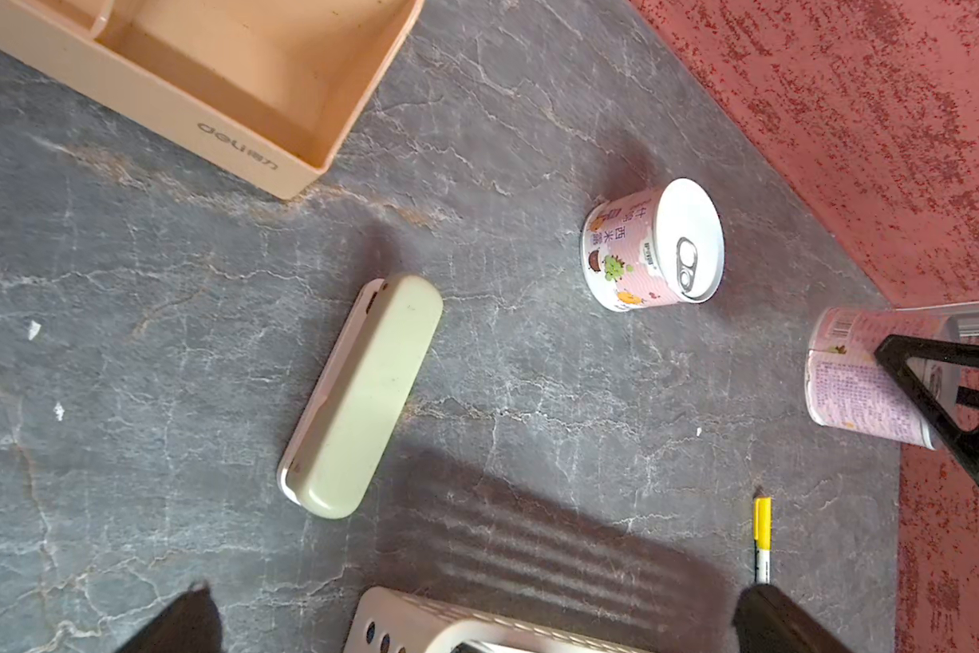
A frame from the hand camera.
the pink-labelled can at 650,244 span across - 4 inches.
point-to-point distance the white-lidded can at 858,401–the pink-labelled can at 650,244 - 6 inches.
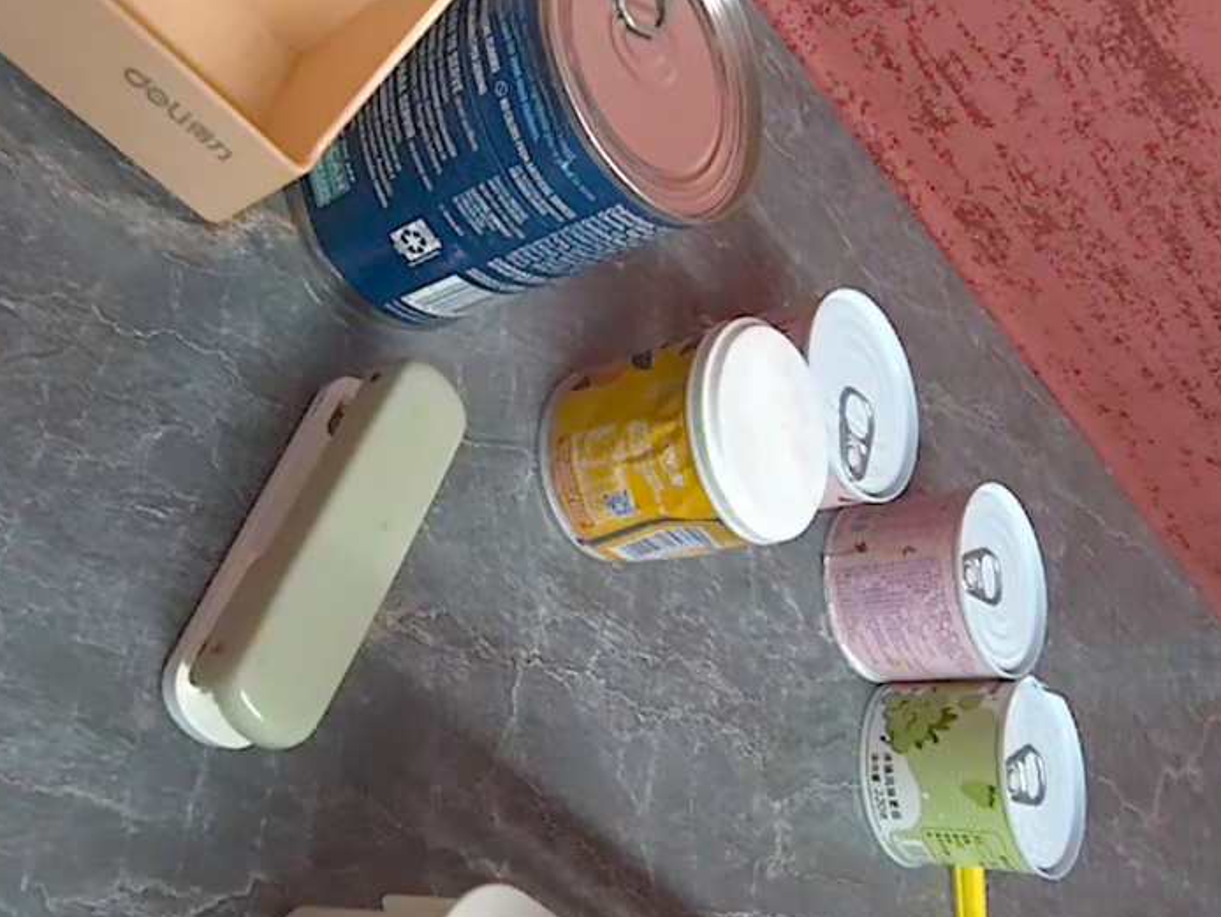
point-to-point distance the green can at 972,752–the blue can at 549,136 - 13 inches.
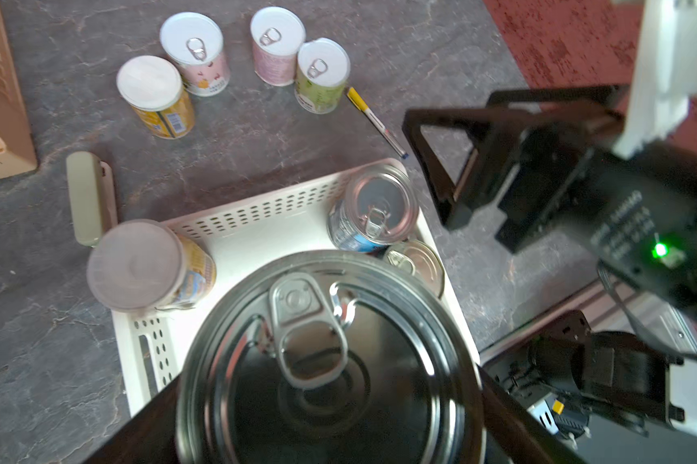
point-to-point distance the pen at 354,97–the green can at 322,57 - 3 inches.
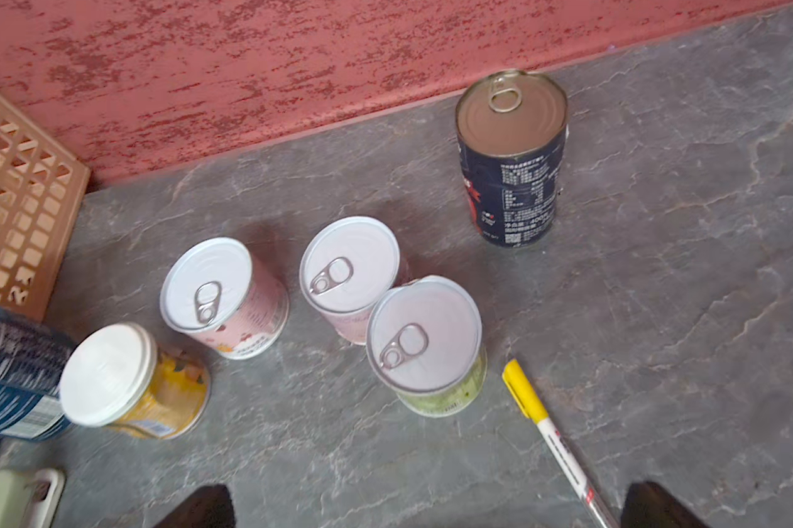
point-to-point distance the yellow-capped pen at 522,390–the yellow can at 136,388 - 10 inches.
